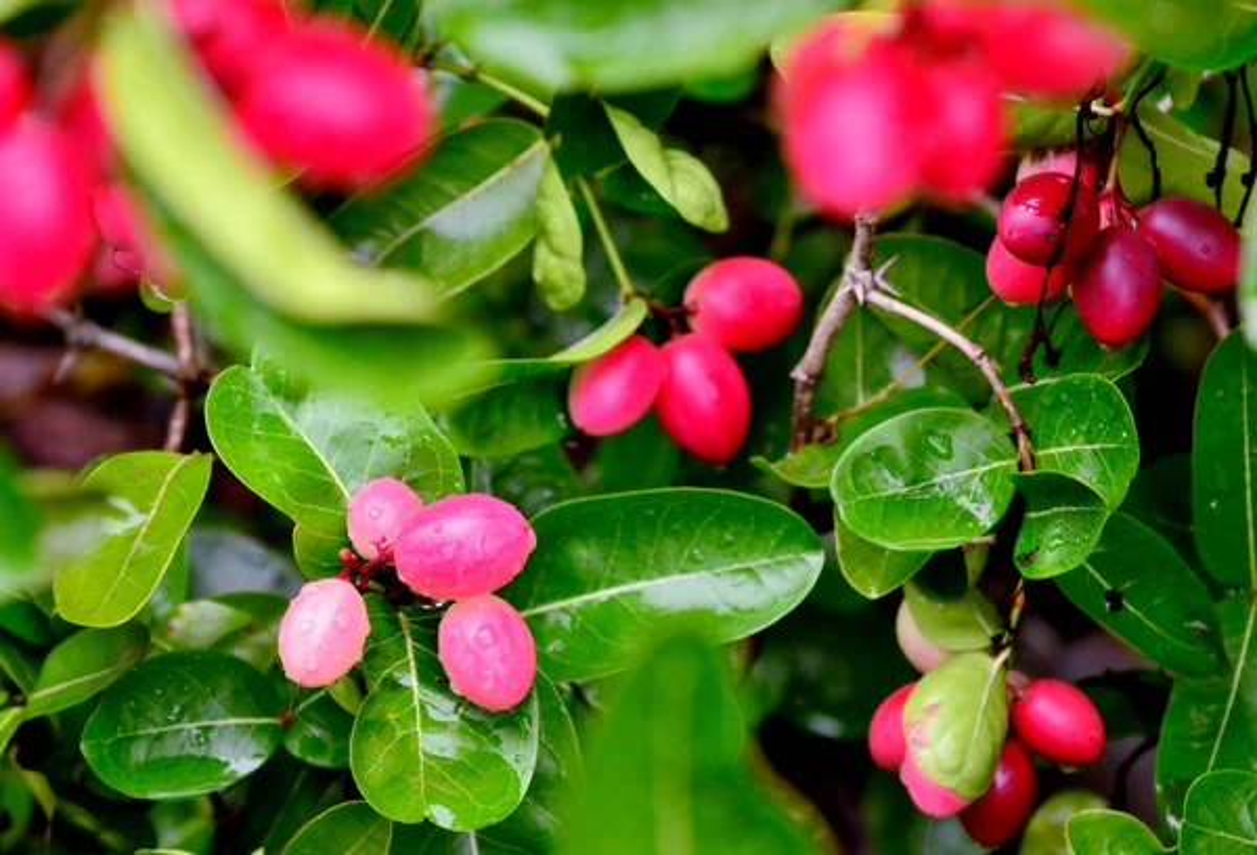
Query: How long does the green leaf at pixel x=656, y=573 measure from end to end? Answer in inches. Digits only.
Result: 2.0
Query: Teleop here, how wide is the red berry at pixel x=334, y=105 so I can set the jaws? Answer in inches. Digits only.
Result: 0.6
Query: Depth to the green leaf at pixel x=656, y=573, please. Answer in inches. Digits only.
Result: 12.7
